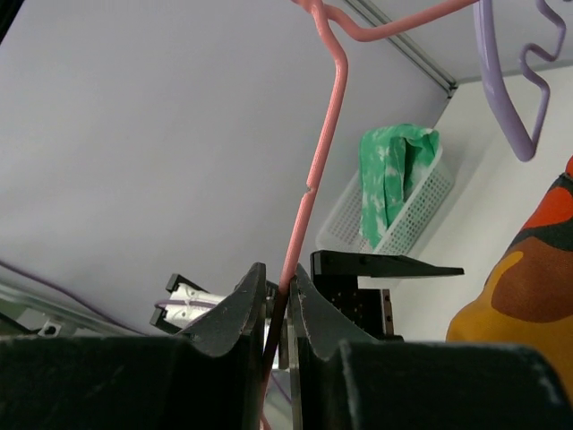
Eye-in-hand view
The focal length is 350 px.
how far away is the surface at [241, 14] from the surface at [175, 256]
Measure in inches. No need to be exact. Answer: 24 inches
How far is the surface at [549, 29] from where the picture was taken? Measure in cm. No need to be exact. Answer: 65 centimetres
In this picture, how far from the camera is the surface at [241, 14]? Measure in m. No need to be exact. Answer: 0.81 metres
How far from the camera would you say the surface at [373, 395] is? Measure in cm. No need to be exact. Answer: 3 centimetres
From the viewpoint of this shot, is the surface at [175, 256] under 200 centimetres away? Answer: yes
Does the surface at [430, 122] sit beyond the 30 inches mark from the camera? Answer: yes
